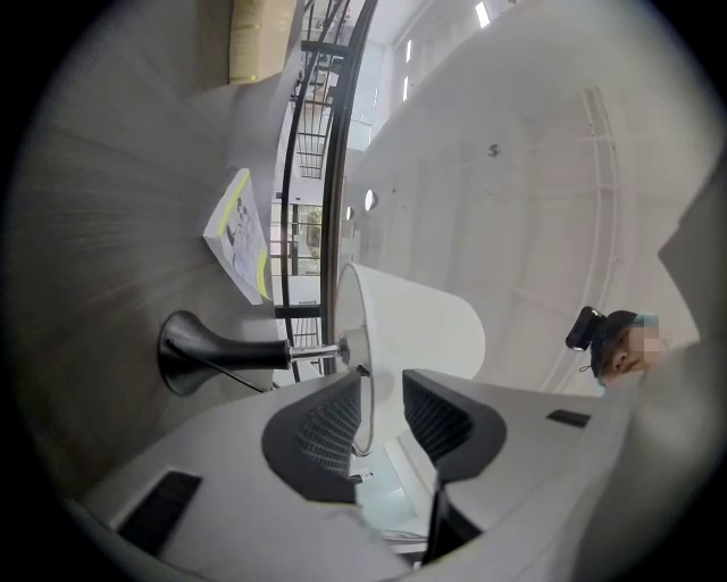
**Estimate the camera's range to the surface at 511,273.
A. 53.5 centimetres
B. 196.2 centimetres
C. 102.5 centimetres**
B. 196.2 centimetres

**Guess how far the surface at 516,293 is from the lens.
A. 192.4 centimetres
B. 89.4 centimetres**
A. 192.4 centimetres

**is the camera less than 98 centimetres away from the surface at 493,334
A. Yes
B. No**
B. No

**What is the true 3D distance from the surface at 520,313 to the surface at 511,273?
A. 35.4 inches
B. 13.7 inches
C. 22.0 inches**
C. 22.0 inches

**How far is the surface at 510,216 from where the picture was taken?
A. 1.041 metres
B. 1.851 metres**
B. 1.851 metres

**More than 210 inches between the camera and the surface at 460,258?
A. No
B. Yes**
A. No

